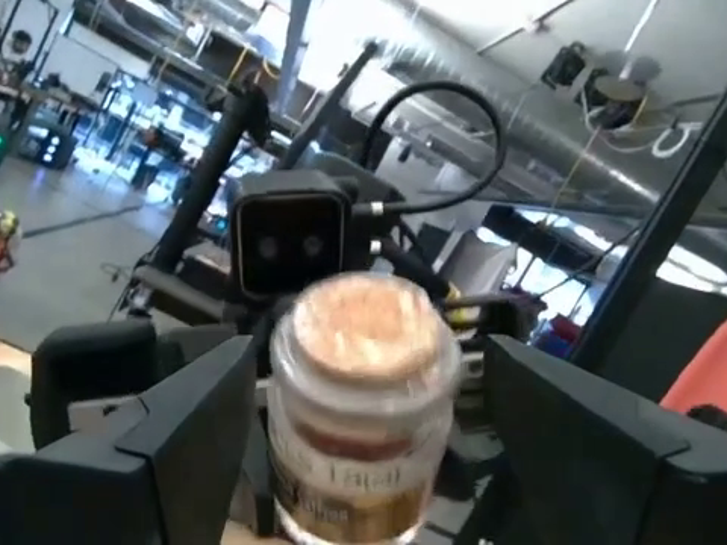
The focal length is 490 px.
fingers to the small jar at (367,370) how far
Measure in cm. 2.3 cm
